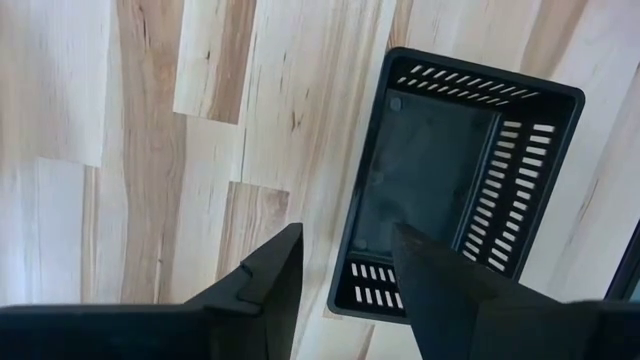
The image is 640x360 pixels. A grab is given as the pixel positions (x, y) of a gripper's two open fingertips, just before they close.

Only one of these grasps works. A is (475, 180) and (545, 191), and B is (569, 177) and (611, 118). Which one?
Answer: A

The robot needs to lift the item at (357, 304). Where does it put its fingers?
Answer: [[466, 118], [504, 53]]

